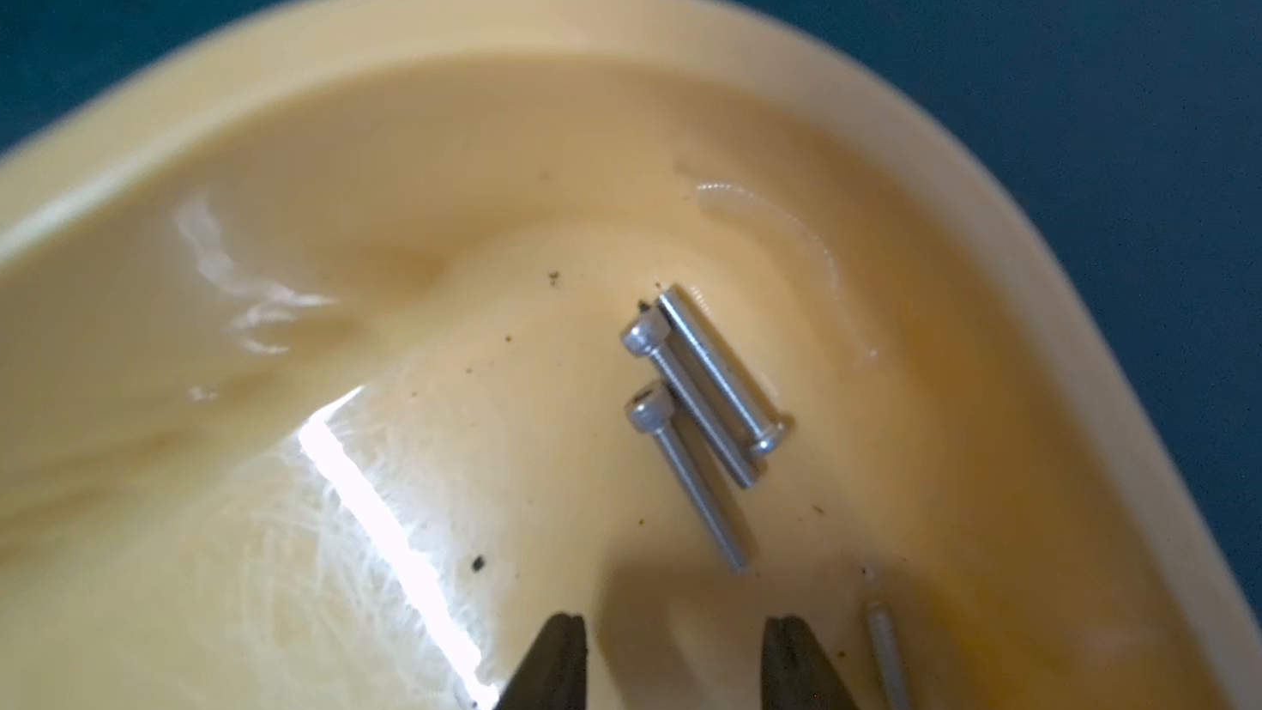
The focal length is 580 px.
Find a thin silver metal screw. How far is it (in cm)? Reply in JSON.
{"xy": [745, 402], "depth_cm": 10.7}
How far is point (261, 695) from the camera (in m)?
0.105
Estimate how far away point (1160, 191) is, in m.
0.123
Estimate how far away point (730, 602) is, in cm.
11.1
